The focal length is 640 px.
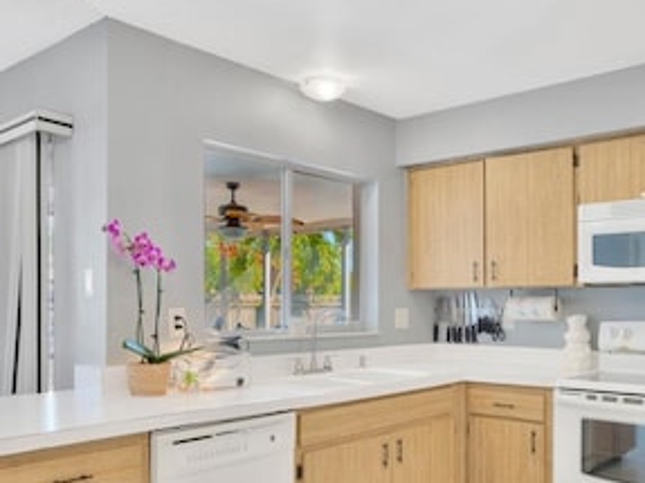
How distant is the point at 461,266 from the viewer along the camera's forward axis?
3860 mm

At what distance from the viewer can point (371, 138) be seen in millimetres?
4029

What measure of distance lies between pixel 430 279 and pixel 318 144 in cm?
110

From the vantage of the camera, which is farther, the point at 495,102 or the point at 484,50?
the point at 495,102

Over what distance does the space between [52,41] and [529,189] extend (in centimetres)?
252

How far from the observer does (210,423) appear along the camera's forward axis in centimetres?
223

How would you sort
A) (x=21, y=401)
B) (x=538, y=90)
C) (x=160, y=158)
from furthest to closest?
(x=538, y=90) → (x=160, y=158) → (x=21, y=401)

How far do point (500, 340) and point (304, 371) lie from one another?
133cm

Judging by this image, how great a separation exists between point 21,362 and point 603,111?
10.0ft

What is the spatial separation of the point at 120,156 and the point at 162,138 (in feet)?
0.74

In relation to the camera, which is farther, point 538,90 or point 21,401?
point 538,90

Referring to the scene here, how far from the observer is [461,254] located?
3.86m

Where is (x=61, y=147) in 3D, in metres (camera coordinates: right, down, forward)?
(-1.14, -0.40, 3.07)

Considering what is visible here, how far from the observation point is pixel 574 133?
11.1 feet

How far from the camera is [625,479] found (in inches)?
104

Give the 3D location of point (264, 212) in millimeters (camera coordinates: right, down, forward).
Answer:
(-299, -145, 3607)

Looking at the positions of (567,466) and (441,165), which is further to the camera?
(441,165)

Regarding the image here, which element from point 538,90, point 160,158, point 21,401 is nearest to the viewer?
point 21,401

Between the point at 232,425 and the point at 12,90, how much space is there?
227 centimetres

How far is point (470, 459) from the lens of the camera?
10.7ft

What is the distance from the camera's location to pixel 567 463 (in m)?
2.84

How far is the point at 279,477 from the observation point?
7.85 feet

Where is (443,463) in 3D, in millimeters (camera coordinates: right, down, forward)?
(637, 1157, 3147)
